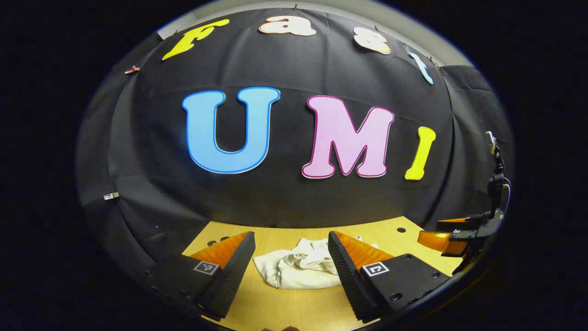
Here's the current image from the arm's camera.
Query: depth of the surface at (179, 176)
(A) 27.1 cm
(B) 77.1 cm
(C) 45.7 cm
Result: C
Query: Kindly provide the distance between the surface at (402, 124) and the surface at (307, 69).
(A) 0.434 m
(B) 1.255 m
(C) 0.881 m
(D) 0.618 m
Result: A
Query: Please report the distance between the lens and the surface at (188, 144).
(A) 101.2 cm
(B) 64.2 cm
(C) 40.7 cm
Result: C
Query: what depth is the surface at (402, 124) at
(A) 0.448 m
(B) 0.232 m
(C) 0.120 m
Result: A
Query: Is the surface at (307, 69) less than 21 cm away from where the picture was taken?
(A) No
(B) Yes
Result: A
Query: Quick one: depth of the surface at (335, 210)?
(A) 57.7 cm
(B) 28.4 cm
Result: A
